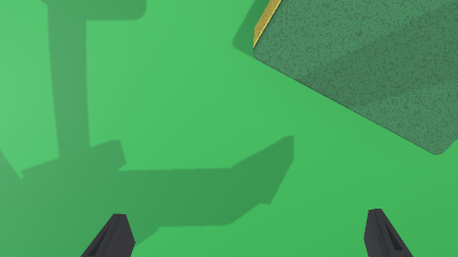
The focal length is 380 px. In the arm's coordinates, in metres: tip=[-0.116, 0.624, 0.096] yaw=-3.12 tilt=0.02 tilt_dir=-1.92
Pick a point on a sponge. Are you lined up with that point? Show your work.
Sponge: pixel (394, 31)
Going straight down, the gripper lands at: (252, 117)
Gap right in the image ~ 0.059 m
Gap up in the image ~ 0.059 m
Image right, in the arm's axes = (cos(yaw), sin(yaw)) = (cos(-3.12), sin(-3.12)) = (-1.000, -0.022)
Image up, in the arm's axes = (-sin(yaw), cos(yaw)) = (0.022, -1.000)
Move = gap right * image right + gap up * image up = 0.059 * (-1.000, -0.022) + 0.059 * (0.022, -1.000) = (-0.058, -0.060) m
New position = tip + move = (-0.116, 0.624) + (-0.058, -0.060) = (-0.174, 0.564) m
Length of the move = sqrt((-0.058)**2 + (-0.060)**2) = 0.083 m
Lined up (within 0.02 m)? 0.083 >= 0.02, so no
